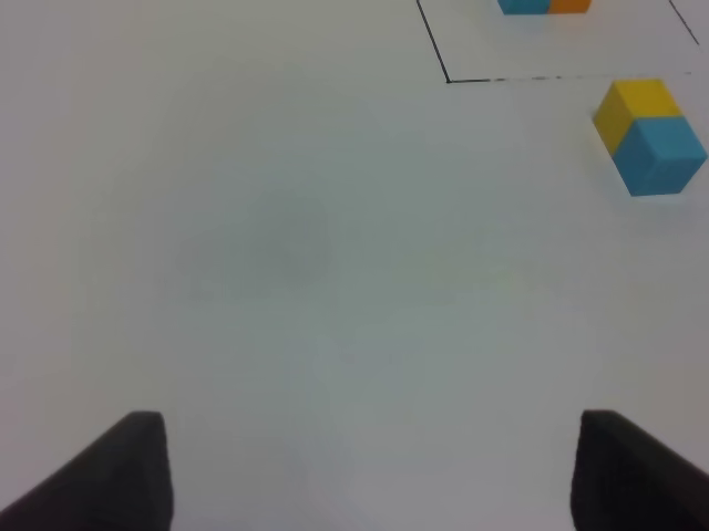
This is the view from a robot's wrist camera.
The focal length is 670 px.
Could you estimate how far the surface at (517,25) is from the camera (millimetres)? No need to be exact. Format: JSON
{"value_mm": 583}

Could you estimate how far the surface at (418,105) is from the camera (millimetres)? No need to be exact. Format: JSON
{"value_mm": 506}

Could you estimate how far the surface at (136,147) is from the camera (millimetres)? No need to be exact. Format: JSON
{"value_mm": 445}

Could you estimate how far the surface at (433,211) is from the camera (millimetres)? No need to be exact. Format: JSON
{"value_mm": 447}

